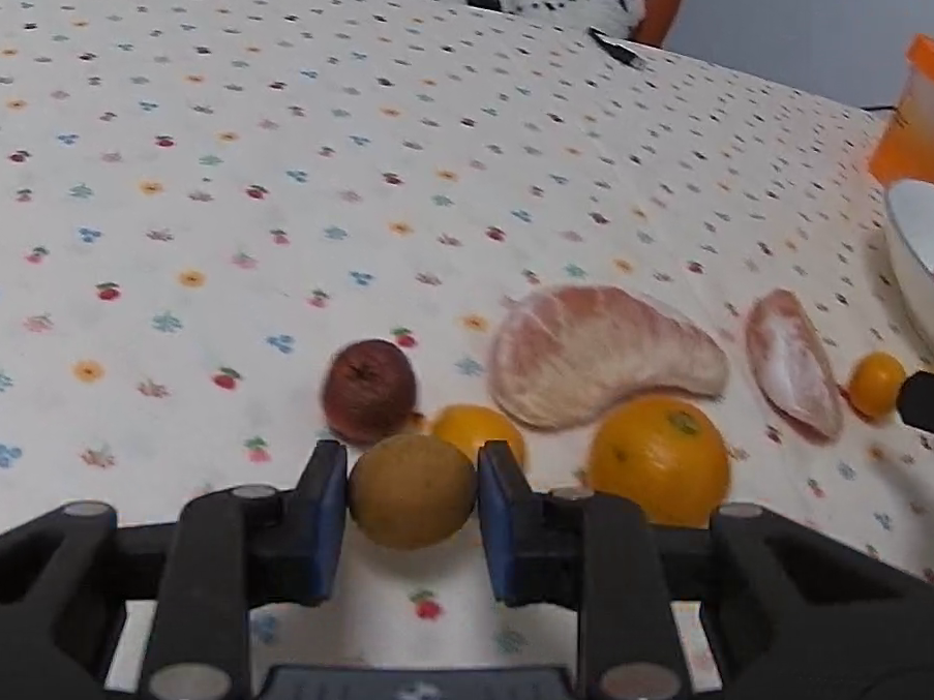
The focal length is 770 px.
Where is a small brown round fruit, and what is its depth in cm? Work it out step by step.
Position in the image: (410, 484)
Edges: (412, 435), (412, 549)
Apparent span = 549 - 435 = 114 px
Real span ≈ 2.2 cm
Distance from the camera = focal length × real span / apparent span = 770 × 2.2 / 114 = 14.9 cm
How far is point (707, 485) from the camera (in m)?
0.176
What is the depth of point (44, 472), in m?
0.160
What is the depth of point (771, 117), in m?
0.487
